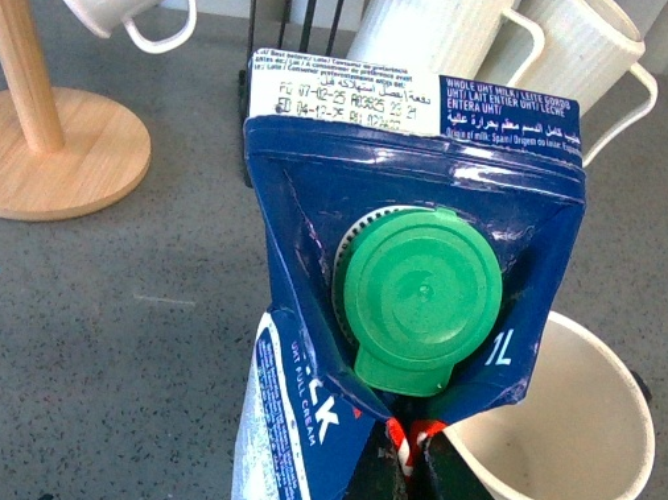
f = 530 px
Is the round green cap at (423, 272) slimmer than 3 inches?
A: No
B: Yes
B
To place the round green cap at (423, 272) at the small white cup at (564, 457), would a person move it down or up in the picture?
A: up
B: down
B
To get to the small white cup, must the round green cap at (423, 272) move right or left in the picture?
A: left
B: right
B
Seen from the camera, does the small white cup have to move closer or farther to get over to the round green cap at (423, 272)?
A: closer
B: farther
A
